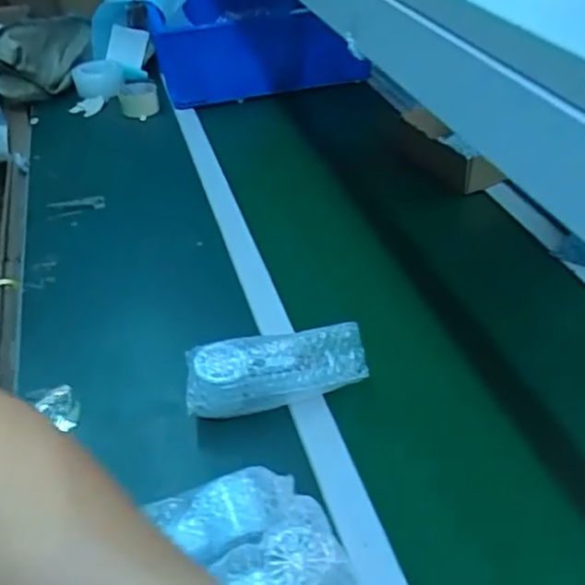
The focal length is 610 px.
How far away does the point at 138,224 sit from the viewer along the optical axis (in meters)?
1.004

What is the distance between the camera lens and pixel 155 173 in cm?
110.5

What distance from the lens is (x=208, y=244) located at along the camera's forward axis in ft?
3.065

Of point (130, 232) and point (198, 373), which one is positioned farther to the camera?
point (130, 232)

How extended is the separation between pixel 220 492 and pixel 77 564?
293 mm

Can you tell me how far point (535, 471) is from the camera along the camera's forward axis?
732 millimetres

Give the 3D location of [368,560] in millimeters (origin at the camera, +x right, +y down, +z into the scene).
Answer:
(71, 249, 570)

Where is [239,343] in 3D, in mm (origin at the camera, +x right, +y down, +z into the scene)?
(-58, 56, 674)

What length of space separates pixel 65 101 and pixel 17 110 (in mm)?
103

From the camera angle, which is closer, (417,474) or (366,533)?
(366,533)

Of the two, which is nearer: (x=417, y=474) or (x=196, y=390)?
(x=196, y=390)

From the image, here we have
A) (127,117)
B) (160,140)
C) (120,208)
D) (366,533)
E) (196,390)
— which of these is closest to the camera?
(366,533)

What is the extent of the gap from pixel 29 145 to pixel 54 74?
0.524 ft

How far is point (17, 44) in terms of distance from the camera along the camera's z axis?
1228mm

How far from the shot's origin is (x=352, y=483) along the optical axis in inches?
24.58

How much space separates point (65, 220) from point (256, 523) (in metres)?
0.674

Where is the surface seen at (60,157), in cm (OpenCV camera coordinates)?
(-46.4, -27.0, 122.7)

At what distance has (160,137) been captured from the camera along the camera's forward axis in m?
1.190

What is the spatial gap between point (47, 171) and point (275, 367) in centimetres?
76.1

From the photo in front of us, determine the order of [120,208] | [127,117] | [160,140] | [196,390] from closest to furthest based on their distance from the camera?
[196,390], [120,208], [160,140], [127,117]

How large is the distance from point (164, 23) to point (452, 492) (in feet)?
3.575

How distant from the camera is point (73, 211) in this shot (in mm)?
1011

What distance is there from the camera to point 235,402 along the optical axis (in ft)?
2.156
